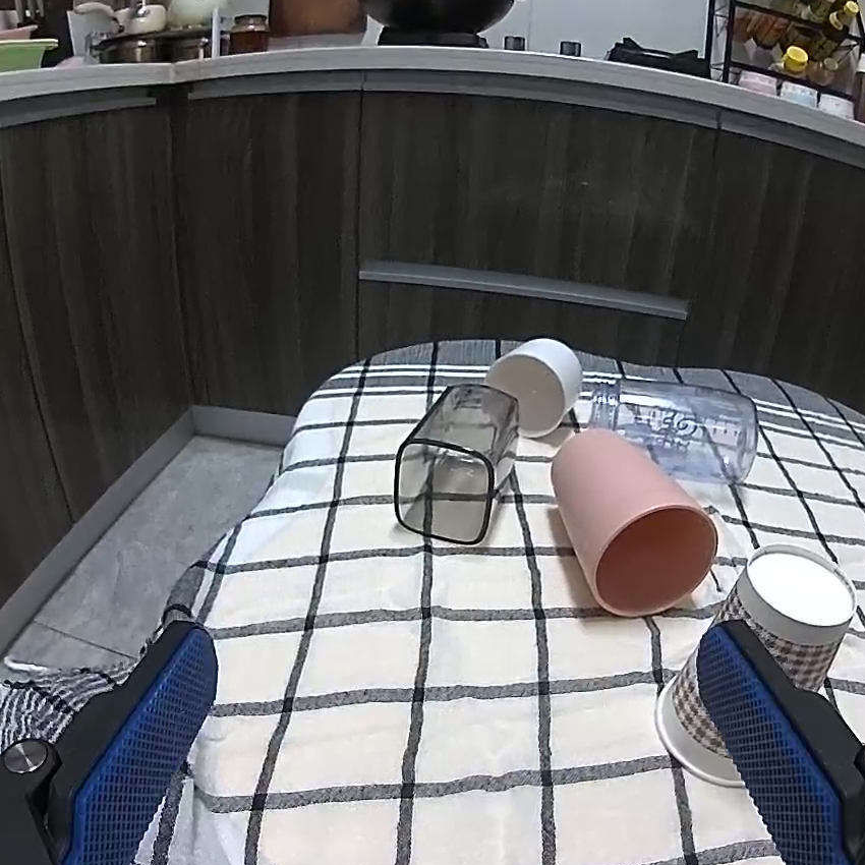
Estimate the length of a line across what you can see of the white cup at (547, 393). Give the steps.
Actual size ≈ 6.6 cm
Endpoints: (516, 347), (565, 420)
Size in the image = √((565 − 516)² + (420 − 347)²) = 88 px
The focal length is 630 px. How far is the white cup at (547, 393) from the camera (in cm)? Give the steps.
Distance = focal length × actual size / size in the image = 630 × 6.6 / 88 = 47.2 cm
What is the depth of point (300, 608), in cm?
31.8
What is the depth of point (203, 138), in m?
0.990
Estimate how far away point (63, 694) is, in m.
0.191
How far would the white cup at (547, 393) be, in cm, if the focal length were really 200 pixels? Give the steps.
Distance = focal length × actual size / size in the image = 200 × 6.6 / 88 = 15.0 cm
